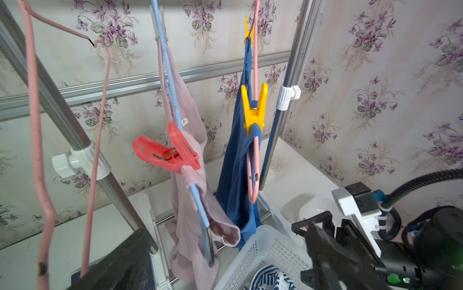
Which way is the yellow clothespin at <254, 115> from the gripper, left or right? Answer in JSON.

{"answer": "right"}

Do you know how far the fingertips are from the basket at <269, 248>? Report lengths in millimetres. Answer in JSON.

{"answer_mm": 437}

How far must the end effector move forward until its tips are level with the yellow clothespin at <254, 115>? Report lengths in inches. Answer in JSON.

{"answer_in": 3.4}

